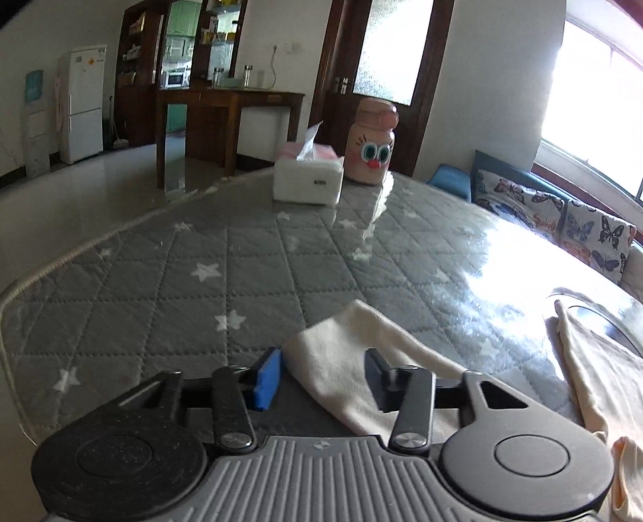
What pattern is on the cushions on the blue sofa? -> Butterflies
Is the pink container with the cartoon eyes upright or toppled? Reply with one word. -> Upright
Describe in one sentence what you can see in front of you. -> Your black gripper is over a table with a grey quilted cover, a light cloth, a tissue box and a pink jar with a cartoon face, with a sofa, a door, a wooden counter and a white fridge in the room behind.
Calculate the distance from the table at (160, 280) to the spot at (97, 164). Reply in plain English. -> Just about 3.55 meters.
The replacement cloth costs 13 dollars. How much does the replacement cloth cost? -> 13 dollars
Camera distance of the spot at (536, 110)? Reply in plain English. -> Roughly 1.33 meters.
the table at (160, 280) vs the spot at (323, 111), which is further away
Reply in plain English. -> The spot at (323, 111) is further.
